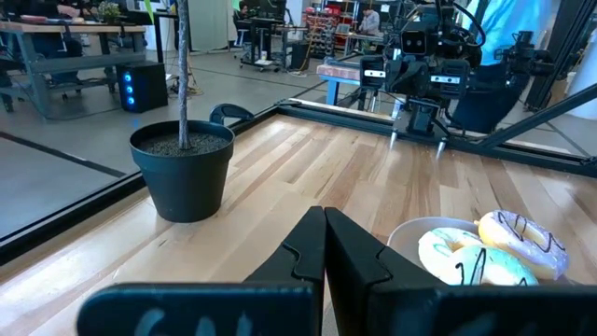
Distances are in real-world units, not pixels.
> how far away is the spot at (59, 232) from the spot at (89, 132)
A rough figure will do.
117 inches
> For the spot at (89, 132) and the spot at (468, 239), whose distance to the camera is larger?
the spot at (89, 132)
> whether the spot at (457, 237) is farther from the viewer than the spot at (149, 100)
nope
